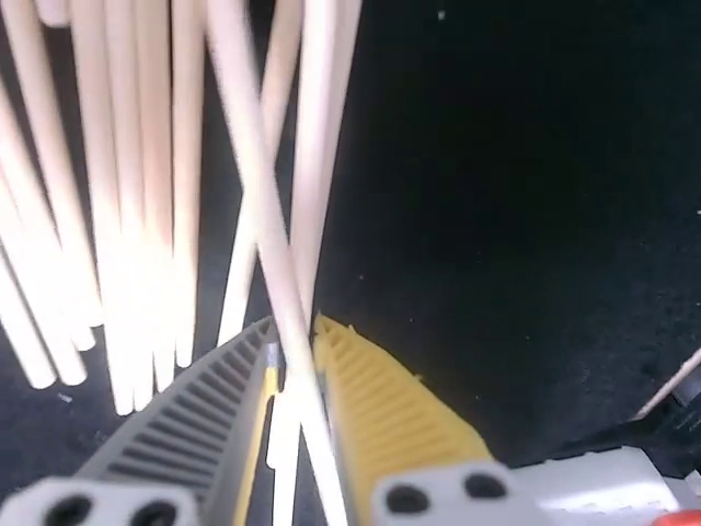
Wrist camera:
Question: Estimate the distance from the camera to pixel (96,126).
Answer: 0.109 m.

Question: Estimate the distance from the camera to the black cloth table at pixel (515,219).
Answer: 0.133 m.

Question: Estimate the distance from the camera to pixel (517,84).
Answer: 0.115 m.

Question: Estimate the distance from the camera to pixel (75,249).
Answer: 0.126 m.

Question: Estimate the distance from the camera to pixel (459,99).
Answer: 0.116 m.

Question: Estimate the distance from the camera to pixel (438,289).
Answer: 0.142 m.

Question: how far away is the black cloth table at pixel (515,219) from pixel (78,444)
Answer: 0.154 m.

Question: What's the camera depth reading for pixel (78,444)?
Answer: 0.164 m.

